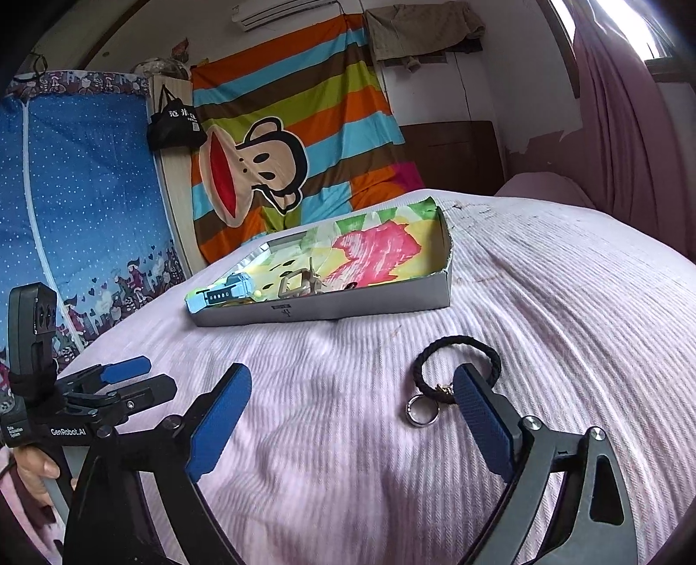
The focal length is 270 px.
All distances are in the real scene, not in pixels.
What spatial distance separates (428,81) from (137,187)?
1.78 meters

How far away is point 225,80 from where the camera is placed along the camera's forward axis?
1299 millimetres

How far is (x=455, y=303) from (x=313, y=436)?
6.09 inches

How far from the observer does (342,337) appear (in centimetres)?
22.9

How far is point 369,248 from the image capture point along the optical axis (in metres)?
0.41

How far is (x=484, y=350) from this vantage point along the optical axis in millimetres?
152

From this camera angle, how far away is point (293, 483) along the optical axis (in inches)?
4.88

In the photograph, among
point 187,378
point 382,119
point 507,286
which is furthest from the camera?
point 382,119

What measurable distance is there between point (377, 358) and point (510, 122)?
1.71 m

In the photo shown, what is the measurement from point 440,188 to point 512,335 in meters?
1.58

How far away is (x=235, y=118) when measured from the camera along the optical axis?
1.40m

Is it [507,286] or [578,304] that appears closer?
[578,304]

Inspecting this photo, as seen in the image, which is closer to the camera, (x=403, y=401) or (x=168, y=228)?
(x=403, y=401)

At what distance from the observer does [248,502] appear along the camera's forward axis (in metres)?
0.12

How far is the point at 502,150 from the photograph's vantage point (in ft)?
4.54

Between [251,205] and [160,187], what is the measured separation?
21.19 inches

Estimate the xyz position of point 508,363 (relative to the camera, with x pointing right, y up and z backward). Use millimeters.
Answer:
(97, -48, -136)

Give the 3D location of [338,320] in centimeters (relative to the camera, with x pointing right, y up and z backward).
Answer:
(-0.9, -3.6, -25.4)

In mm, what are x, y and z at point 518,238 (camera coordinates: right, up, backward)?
(195, 52, -261)

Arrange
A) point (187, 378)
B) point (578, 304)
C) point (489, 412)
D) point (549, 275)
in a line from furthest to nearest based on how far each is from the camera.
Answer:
point (187, 378)
point (549, 275)
point (578, 304)
point (489, 412)

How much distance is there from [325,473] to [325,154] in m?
1.57

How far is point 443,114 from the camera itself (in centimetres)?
139.5

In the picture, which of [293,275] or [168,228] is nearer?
[293,275]
